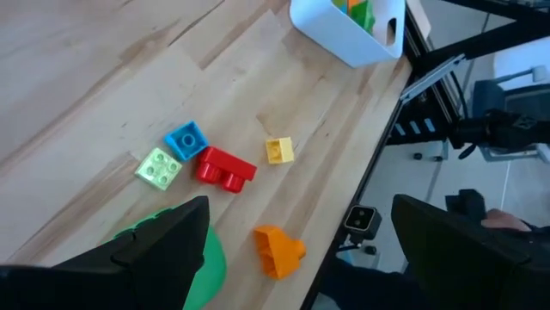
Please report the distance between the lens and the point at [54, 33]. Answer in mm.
About 249 millimetres.
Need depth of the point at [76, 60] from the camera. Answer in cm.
It's 25.7 centimetres away.
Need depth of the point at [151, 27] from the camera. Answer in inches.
Somewhere near 11.9 inches.
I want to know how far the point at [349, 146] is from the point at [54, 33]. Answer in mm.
Straight line: 419 millimetres.
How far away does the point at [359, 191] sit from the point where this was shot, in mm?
Close to 501 millimetres.
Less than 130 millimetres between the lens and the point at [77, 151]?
no
